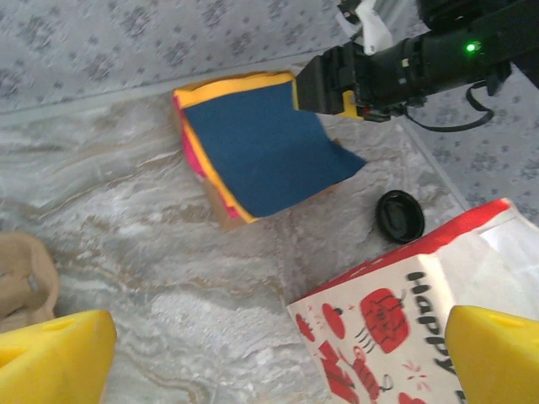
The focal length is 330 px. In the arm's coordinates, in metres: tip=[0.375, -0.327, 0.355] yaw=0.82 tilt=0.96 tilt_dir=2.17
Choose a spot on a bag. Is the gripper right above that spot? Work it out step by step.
Bag: at (371, 326)
Spot straight below the gripper: (190, 362)
Gap right in the picture ≈ 0.135 m
Gap up in the picture ≈ 0.024 m
Picture right, in the arm's axes = (cos(yaw), sin(yaw)) = (cos(0.82), sin(0.82)) = (0.682, 0.731)
Picture up, in the arm's axes = (-sin(yaw), cos(yaw)) = (-0.731, 0.682)
Move = gap right × picture right + gap up × picture up = 0.135 × (0.682, 0.731) + 0.024 × (-0.731, 0.682) = (0.075, 0.115) m
New position = tip + move = (0.375, -0.327) + (0.075, 0.115) = (0.450, -0.212) m
Length of the move = √(0.075² + 0.115²) = 0.137 m
Lined up (within 0.02 m)? 0.137 ≥ 0.02, so no
